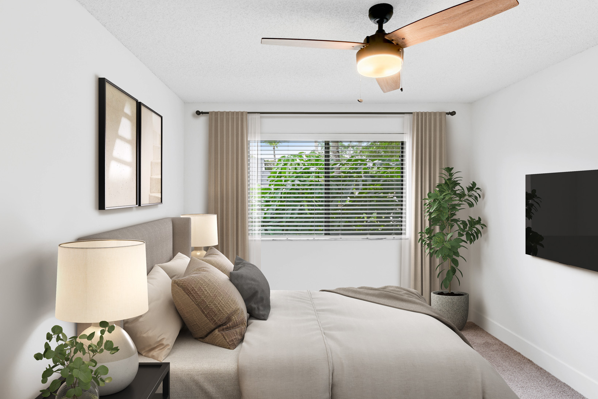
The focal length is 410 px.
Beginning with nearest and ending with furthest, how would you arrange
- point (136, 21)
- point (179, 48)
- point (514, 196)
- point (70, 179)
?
point (70, 179) < point (136, 21) < point (179, 48) < point (514, 196)

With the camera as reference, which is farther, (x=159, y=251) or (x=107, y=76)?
(x=159, y=251)

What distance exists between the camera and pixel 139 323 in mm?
2128

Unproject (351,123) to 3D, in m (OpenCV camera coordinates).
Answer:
(0.62, -0.90, 4.85)

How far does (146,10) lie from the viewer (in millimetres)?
2369

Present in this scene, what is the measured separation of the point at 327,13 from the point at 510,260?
3023mm

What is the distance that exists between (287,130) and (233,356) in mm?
3146

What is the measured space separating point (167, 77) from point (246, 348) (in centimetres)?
262

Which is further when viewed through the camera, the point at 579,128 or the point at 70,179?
the point at 579,128

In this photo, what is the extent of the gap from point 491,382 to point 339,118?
11.2ft

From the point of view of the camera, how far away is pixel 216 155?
15.3 feet

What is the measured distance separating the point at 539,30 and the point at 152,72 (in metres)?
2.97

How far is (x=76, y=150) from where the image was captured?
2153mm

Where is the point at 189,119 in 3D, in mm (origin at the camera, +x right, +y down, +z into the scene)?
(-1287, -938, 4722)

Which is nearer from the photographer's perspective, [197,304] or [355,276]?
[197,304]

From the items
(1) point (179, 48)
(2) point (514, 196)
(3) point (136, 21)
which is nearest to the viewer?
(3) point (136, 21)

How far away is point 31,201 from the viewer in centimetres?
174

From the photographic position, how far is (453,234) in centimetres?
484

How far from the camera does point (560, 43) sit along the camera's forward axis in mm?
2994

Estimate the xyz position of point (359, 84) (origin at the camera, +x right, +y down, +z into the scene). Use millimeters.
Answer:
(582, -1113, 3967)

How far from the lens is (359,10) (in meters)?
2.44

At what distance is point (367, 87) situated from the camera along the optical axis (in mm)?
4080

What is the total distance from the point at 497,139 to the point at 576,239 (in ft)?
4.93
